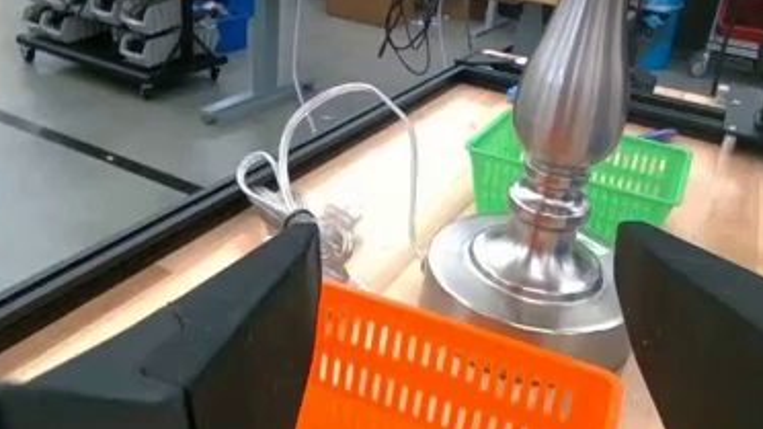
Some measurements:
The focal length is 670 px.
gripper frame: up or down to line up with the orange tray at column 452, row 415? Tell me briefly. Shift down.
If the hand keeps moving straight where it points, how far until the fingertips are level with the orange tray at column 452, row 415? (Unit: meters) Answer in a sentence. In the gripper's forward direction, the gap from the tips to the orange tray at column 452, row 415 measures 0.141 meters.
